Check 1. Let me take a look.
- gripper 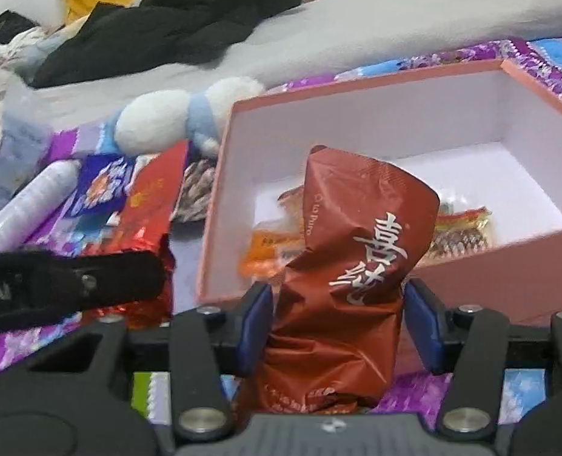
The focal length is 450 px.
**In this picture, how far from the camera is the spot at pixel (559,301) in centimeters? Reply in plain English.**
In this image, the depth of the spot at pixel (559,301) is roughly 27.4 centimetres.

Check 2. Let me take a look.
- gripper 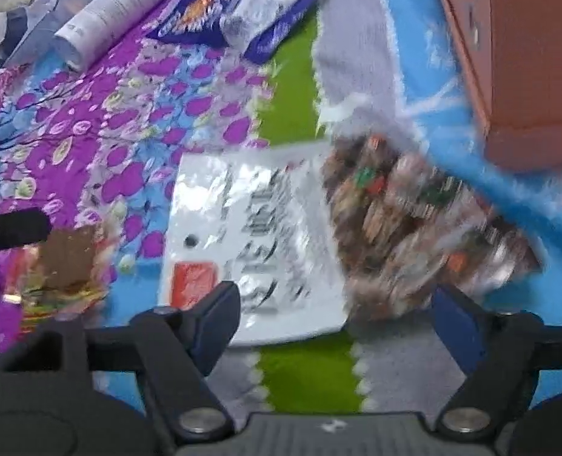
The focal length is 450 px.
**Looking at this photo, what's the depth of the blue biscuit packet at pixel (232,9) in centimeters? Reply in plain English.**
Looking through the camera, the blue biscuit packet at pixel (232,9) is about 38.8 centimetres away.

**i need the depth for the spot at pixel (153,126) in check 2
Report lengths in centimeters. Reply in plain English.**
The z-distance from the camera to the spot at pixel (153,126) in check 2 is 32.3 centimetres.

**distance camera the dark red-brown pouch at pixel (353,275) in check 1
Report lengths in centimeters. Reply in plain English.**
By my estimate, the dark red-brown pouch at pixel (353,275) in check 1 is 13.5 centimetres from the camera.

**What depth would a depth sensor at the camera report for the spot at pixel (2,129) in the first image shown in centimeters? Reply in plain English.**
In camera coordinates, the spot at pixel (2,129) in the first image shown has a depth of 53.9 centimetres.

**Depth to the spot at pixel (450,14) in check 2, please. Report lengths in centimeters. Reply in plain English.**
The spot at pixel (450,14) in check 2 appears at a camera distance of 25.8 centimetres.

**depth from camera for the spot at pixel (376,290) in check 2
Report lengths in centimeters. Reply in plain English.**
The image puts the spot at pixel (376,290) in check 2 at a depth of 18.5 centimetres.

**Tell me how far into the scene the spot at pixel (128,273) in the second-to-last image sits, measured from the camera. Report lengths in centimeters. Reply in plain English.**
Looking through the camera, the spot at pixel (128,273) in the second-to-last image is about 12.9 centimetres away.

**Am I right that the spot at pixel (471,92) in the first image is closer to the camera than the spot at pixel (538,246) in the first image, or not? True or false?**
False.

